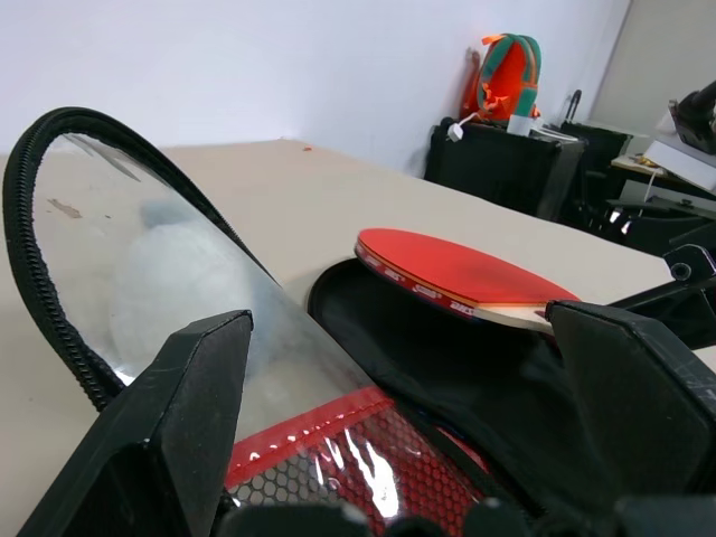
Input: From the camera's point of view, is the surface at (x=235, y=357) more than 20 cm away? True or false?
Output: False.
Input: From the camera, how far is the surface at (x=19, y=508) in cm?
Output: 15.5 cm.
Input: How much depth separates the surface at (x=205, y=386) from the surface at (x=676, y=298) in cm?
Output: 13.2 cm.
